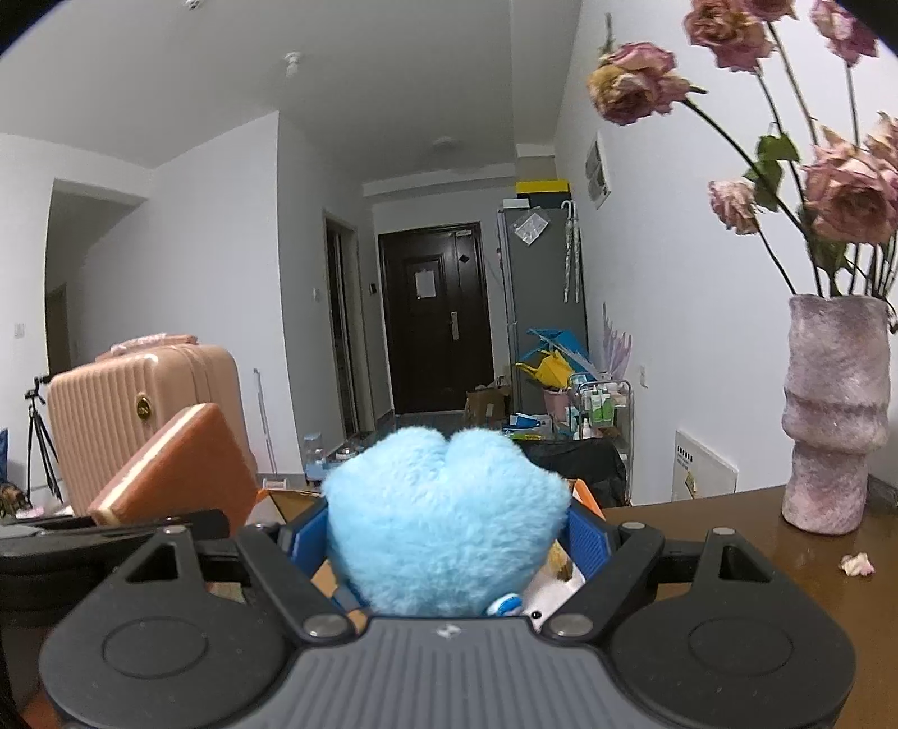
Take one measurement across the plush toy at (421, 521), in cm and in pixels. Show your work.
Real size ≈ 7.0 cm
Endpoints: (328, 520), (563, 524)
Apparent size = √((563 − 328)² + (524 − 520)²) = 235 px
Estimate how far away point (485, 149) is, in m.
3.53
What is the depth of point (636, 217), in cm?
143.8
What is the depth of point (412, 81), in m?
2.19
